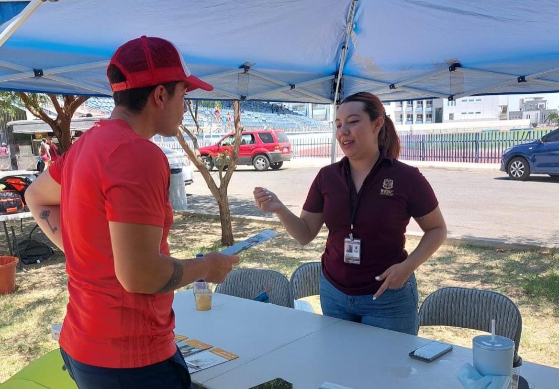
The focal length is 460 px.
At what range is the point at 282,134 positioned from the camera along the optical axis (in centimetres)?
1895

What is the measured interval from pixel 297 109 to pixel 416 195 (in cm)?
5643

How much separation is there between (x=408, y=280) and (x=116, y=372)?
1.40 m

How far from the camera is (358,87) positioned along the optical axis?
491 cm

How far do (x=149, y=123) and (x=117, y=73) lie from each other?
145 millimetres

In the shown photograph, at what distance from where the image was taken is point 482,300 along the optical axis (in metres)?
2.51

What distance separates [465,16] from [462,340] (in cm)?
247

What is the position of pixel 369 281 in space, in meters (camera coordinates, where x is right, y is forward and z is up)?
(0.41, 2.09, -0.39)

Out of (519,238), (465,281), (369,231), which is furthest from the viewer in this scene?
(519,238)

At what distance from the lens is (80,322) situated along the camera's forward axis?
122 centimetres

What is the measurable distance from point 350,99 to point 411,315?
3.50ft

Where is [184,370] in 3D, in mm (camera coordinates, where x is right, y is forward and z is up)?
(-268, 1299, -492)

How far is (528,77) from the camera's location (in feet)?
13.3

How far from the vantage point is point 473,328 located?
253 centimetres

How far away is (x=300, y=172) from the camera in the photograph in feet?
56.9

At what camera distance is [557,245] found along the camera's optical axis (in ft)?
19.6

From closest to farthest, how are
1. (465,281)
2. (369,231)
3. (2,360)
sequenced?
(369,231)
(2,360)
(465,281)

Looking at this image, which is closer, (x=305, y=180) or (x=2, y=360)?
(x=2, y=360)

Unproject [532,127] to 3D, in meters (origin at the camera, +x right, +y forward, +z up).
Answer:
(19.59, 35.91, 5.19)

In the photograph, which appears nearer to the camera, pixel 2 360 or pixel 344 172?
pixel 344 172

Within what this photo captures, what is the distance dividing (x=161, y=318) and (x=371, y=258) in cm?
114

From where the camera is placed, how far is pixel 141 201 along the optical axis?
3.46 ft

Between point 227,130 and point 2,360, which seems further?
point 227,130
